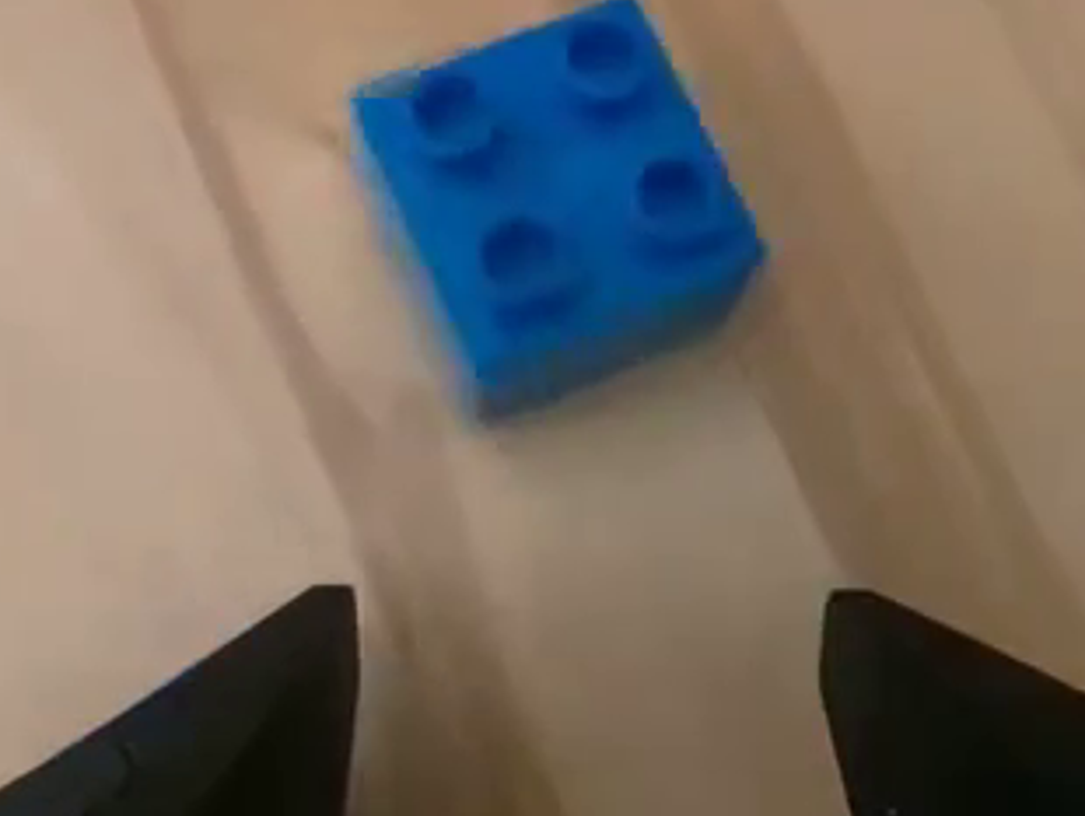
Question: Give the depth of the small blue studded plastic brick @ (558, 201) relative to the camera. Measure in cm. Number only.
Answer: 11.4

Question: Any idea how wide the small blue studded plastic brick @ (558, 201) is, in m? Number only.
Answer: 0.033

